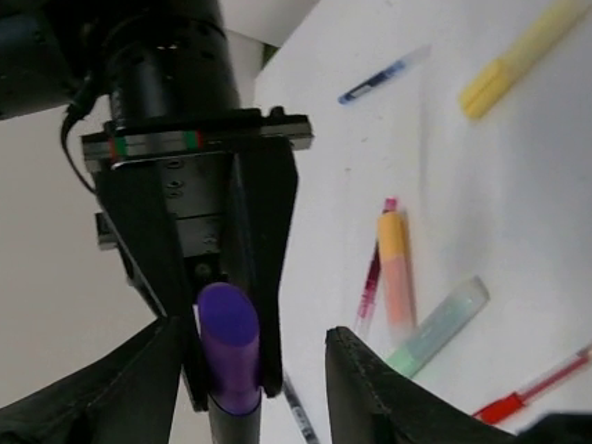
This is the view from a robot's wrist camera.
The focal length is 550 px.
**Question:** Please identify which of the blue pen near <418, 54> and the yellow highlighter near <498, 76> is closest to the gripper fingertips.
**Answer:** the yellow highlighter

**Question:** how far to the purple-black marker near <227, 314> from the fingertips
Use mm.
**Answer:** ~9 mm

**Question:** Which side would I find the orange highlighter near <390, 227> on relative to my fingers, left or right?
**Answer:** right

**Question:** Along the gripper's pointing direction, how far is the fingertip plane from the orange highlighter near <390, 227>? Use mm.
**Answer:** ~249 mm

